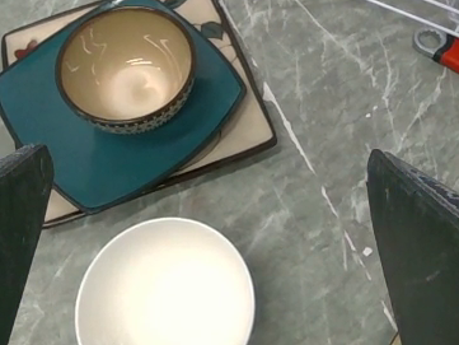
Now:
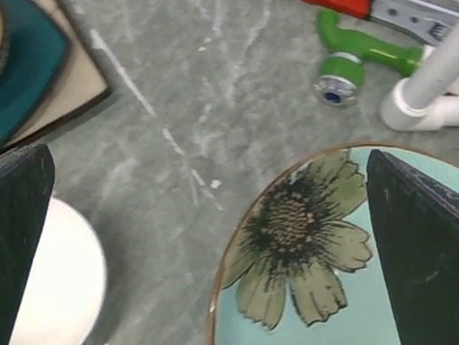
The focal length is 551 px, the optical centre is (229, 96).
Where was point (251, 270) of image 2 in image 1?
hidden
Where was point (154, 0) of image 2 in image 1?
[326, 63]
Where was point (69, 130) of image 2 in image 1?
[230, 172]
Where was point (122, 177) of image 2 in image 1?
[275, 227]
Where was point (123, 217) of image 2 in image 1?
[270, 266]
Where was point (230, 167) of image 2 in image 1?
hidden
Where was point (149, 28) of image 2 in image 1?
[318, 88]
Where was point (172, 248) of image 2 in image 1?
[314, 309]
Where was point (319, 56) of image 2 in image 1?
out of view
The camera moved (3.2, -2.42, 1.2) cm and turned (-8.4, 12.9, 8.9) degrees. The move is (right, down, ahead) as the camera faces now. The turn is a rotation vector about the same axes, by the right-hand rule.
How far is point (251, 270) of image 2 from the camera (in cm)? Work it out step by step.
In image 1: hidden, so can't triangulate
Depth by eye ≈ 26.5 cm
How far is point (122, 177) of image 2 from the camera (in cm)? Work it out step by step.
In image 1: (275, 227)
Lens distortion: small
Without the rotation = (275, 227) rotated by (8.4, -12.9, -8.9) degrees = (164, 145)
Shift in x = 164 - 122 = 42 px
Pixels from centre = 164 - 229 = -65 px
Depth = (focal length · move right - pixels from centre · move ahead) / shift = (551 · 3.2 - (-65) · 1.2) / 42 = (1763.2 - (-78)) / 42 = 1841.2 / 42 = 43.8 cm
